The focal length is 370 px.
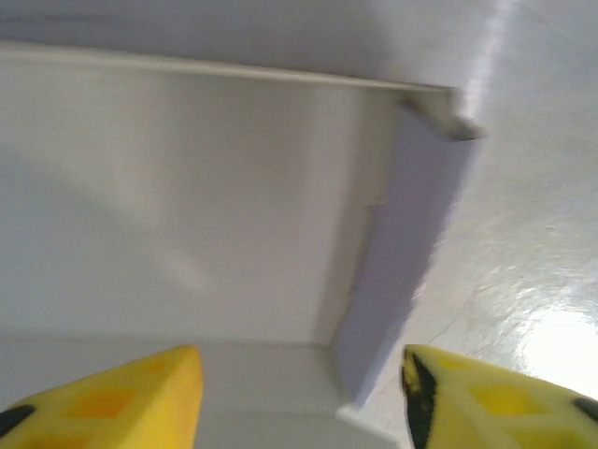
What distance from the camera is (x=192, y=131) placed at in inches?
4.53

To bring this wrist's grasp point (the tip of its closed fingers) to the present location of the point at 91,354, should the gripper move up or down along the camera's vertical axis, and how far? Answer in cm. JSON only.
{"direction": "down", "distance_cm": 3.2}

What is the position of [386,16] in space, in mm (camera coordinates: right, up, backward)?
(24, 55, -97)

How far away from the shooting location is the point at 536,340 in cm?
19.0

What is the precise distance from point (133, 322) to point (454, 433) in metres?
0.151

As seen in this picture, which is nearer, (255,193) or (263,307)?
(255,193)

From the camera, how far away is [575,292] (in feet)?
0.549

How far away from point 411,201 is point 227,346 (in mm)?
121

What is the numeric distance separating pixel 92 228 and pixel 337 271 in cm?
9.8

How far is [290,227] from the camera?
0.140 m

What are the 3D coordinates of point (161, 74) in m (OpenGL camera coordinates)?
(-0.038, 0.043, -0.104)

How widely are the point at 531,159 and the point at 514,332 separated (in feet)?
0.338

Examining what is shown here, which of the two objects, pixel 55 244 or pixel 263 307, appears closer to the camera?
pixel 55 244

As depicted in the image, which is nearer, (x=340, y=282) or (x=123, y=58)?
(x=123, y=58)

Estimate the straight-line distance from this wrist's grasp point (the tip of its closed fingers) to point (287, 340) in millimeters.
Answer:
94

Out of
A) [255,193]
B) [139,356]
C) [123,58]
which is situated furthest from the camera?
[139,356]

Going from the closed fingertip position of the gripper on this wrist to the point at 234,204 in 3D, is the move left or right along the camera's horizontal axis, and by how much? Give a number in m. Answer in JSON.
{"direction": "left", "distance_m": 0.023}

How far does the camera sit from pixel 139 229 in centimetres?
13.8

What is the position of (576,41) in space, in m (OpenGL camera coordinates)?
(0.078, 0.051, -0.102)

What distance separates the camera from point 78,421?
0.059 meters

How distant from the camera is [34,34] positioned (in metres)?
0.097

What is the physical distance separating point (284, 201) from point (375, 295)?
5.3 cm

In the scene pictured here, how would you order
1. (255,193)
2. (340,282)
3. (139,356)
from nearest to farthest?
(255,193) < (340,282) < (139,356)

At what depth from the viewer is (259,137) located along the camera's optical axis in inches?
4.60

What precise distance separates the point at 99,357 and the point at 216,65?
0.164 meters

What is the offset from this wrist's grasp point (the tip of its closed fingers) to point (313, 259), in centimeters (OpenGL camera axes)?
(0.6, 2.1, -5.7)

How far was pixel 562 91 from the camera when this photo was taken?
0.110m
